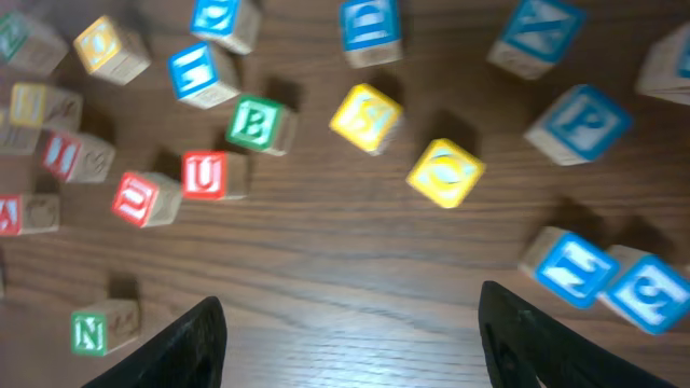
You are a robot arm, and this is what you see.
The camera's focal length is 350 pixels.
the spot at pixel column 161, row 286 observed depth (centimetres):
26.8
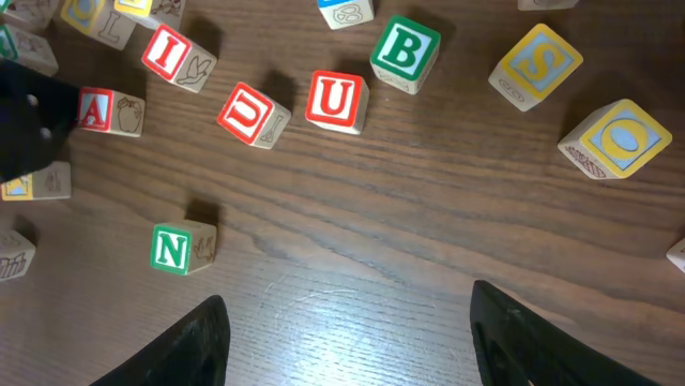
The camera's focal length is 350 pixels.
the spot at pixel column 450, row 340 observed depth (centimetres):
22.0
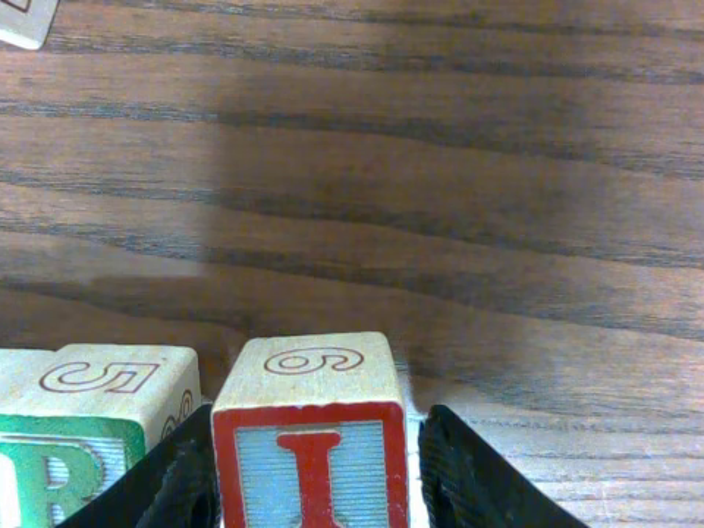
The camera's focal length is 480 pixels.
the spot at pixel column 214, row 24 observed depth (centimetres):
8.8
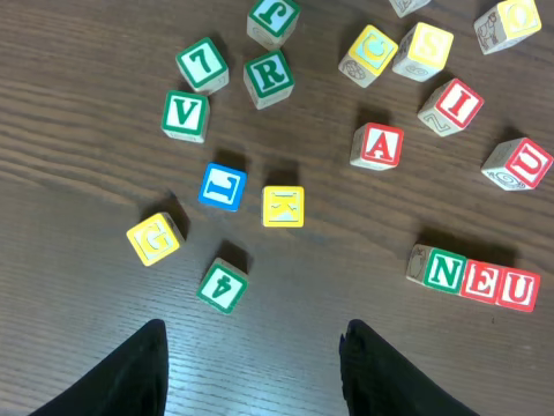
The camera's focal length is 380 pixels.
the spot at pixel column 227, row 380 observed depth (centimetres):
30.5
